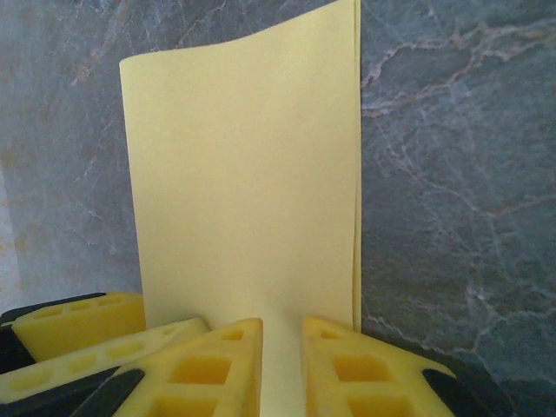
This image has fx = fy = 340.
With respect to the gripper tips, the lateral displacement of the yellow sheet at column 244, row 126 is 11 millimeters left.
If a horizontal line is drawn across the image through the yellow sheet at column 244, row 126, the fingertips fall below it.
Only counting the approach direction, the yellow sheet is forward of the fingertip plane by 31 millimeters.
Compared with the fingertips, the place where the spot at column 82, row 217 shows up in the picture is higher.
